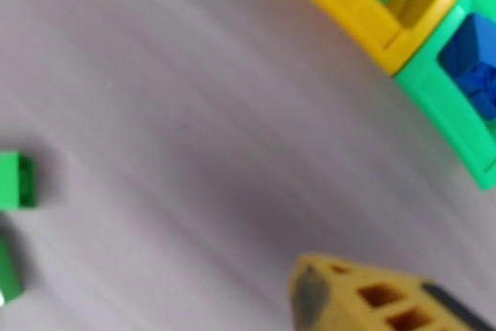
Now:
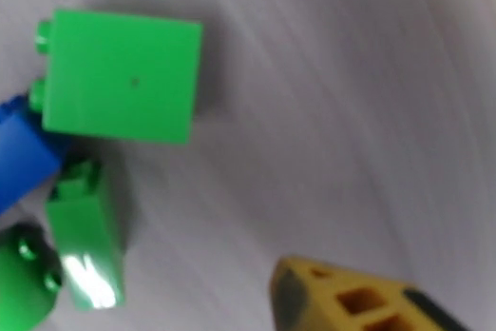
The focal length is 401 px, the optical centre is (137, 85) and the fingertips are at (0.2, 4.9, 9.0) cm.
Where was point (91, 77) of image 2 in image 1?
out of view
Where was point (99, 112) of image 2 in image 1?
out of view
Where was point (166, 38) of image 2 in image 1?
[3, 159]
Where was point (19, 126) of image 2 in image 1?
out of view
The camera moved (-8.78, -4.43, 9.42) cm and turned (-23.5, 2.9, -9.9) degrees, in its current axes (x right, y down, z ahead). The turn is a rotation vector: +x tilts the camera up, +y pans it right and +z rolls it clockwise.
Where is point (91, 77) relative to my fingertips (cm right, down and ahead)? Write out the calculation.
Match in image 1: out of view, so can't triangulate
Depth by eye ≈ 10.2 cm
Right of the camera = (x − centre x) × depth / focal length = (91 − 137) × 10.2 / 401 = -1.2 cm
Down from the camera = (y − centre y) × depth / focal length = (77 − 85) × 10.2 / 401 = -0.2 cm
From the fingertips = (right, down, depth) − fingertips = (-1.2, -0.2, 10.2) − (0.2, 4.9, 9.0) = (-1.4, -5.1, 1.2) cm
If I closed now, would that point be between the fingertips? no
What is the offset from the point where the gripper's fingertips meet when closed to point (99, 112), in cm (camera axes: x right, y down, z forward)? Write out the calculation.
Match in image 1: out of view, so can't triangulate
Depth by eye ≈ 10.2 cm
Right of the camera = (x − centre x) × depth / focal length = (99 − 137) × 10.2 / 401 = -1.0 cm
Down from the camera = (y − centre y) × depth / focal length = (112 − 85) × 10.2 / 401 = 0.7 cm
From the fingertips = (right, down, depth) − fingertips = (-1.0, 0.7, 10.2) − (0.2, 4.9, 9.0) = (-1.2, -4.2, 1.2) cm
If I closed now, would that point be between the fingertips? no
